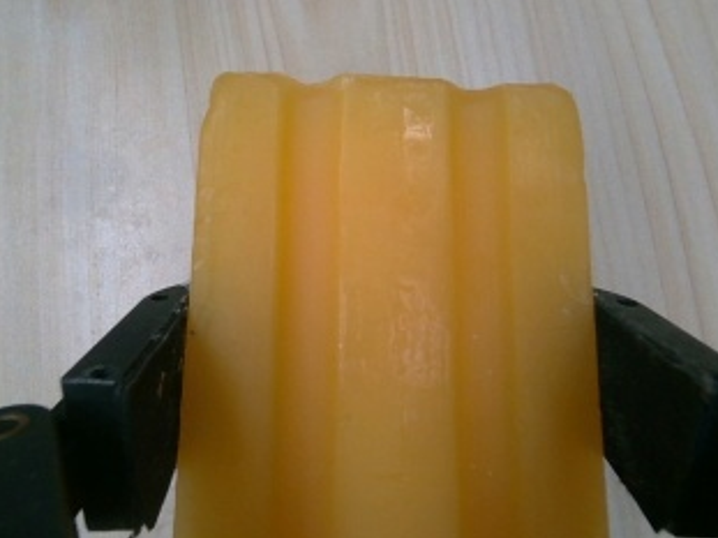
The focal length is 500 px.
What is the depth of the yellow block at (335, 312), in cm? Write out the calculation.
Physical size ≈ 6.6 cm
Edge pixels: (190, 312), (592, 312)
Size in pixels = 592 - 190 = 402 px
Distance = focal length * physical size / size in pixels = 500 * 6.6 / 402 = 8.2 cm
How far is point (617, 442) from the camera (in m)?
0.081
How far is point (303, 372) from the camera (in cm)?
8.0
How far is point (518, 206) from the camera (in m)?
0.084
